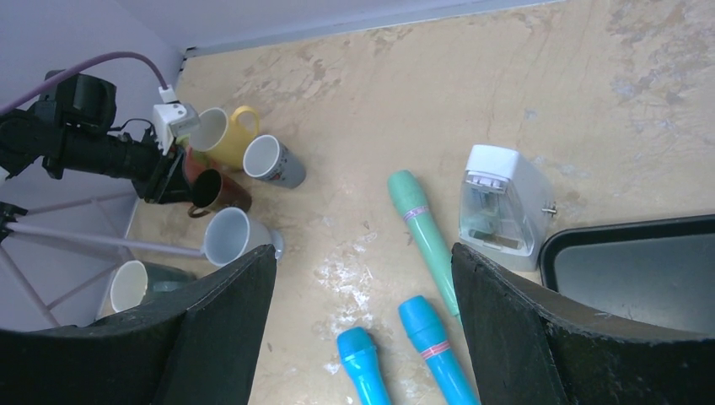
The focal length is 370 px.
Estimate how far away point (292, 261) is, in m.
0.58
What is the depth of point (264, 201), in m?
0.64
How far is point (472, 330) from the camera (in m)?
0.12
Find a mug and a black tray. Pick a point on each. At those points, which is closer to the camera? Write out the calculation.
Mug: pixel (222, 138), depth ≈ 58.7 cm
Black tray: pixel (634, 269), depth ≈ 39.4 cm
Depths: 39.4 < 58.7
Closer to the camera: black tray
